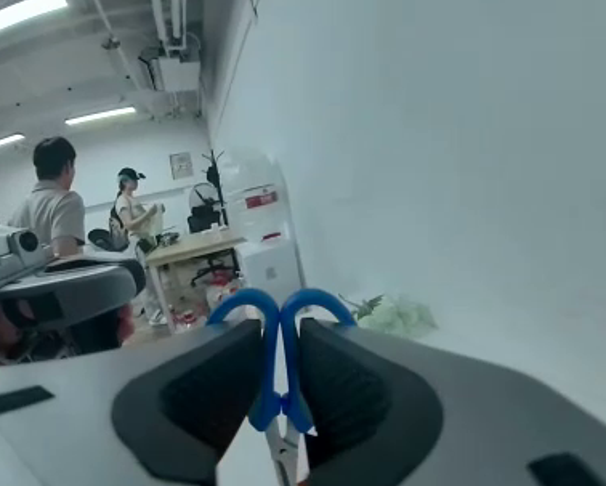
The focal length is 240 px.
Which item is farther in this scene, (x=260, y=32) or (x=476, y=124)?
(x=260, y=32)

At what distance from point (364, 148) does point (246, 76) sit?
1254 mm

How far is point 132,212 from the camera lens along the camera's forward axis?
1.89m

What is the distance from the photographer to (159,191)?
14.371 feet

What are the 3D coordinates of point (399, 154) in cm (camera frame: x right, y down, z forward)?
(22.6, -19.5, 51.7)

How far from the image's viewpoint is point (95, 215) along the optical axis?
3.93 metres

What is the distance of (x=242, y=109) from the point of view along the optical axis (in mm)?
1621

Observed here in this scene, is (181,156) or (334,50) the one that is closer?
(334,50)

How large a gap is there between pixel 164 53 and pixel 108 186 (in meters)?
3.27

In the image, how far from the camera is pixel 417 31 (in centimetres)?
34.4

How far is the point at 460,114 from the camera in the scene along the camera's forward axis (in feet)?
1.16

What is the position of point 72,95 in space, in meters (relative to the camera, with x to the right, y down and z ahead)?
(-3.834, -2.319, 2.514)

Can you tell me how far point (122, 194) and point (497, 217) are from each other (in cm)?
255.8

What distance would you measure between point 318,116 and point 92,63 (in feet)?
12.54

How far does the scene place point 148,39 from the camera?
1.97 metres

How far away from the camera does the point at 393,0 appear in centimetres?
34.6

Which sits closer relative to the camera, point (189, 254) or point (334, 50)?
point (334, 50)
